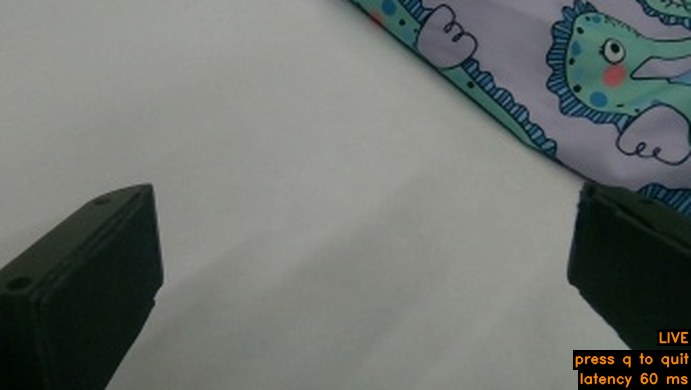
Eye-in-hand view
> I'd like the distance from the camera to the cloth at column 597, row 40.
16.7 cm
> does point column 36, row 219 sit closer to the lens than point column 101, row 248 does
no
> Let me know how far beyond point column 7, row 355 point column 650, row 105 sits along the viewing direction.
10.4 cm
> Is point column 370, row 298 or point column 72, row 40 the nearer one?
point column 370, row 298
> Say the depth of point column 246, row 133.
14.8 cm
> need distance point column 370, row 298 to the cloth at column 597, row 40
12.5 cm
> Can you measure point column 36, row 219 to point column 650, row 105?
19.7 cm
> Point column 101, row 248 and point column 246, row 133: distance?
8.2 cm
